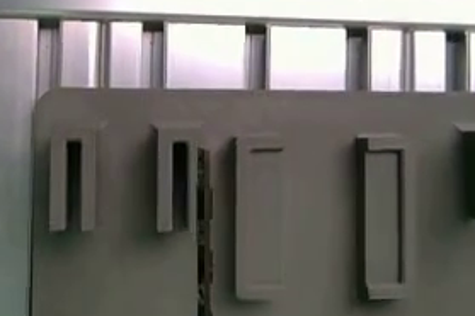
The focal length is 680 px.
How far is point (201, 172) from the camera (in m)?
0.235
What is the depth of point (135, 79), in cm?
25.5
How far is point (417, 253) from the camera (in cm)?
25.2
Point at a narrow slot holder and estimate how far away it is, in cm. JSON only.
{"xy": [385, 160], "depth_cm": 24.4}
